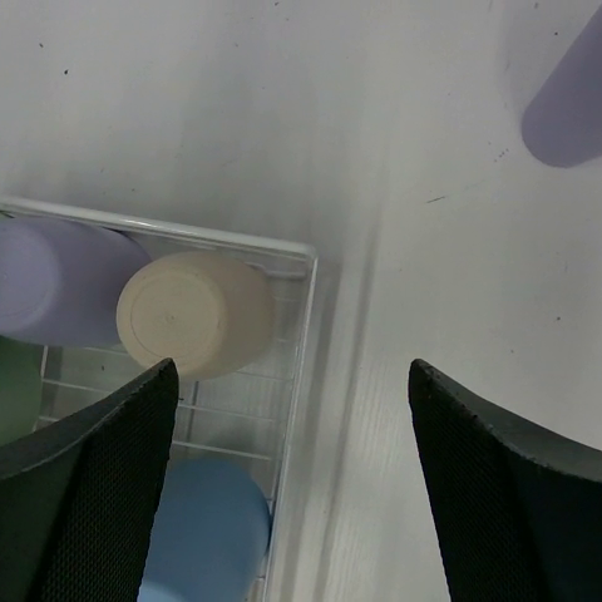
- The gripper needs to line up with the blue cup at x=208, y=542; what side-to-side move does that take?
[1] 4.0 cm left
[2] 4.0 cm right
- 1
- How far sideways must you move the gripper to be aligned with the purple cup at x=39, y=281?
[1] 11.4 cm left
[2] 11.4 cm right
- 1
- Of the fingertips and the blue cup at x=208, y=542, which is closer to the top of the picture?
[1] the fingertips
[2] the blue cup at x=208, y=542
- 1
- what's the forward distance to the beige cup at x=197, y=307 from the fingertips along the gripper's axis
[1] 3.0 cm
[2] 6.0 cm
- 2
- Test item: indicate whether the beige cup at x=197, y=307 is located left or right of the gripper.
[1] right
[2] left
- 2
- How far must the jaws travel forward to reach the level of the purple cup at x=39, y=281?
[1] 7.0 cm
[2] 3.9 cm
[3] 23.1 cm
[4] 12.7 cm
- 1
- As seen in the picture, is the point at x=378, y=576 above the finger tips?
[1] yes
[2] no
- 2
